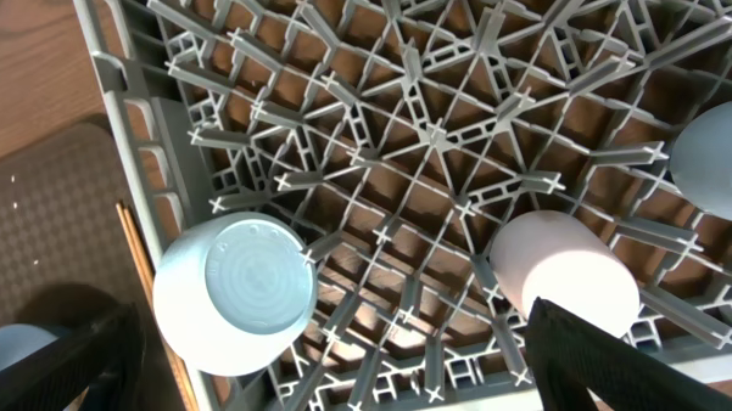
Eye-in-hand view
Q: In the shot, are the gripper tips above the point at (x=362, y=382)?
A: Yes.
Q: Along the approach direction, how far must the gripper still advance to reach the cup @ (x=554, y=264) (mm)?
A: 107 millimetres ahead.
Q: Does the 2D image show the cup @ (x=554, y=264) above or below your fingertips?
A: In the 2D image, the cup @ (x=554, y=264) is above the fingertips.
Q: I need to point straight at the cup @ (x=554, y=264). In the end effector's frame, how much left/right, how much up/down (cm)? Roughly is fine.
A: Move the gripper 12 centimetres right and 5 centimetres down.
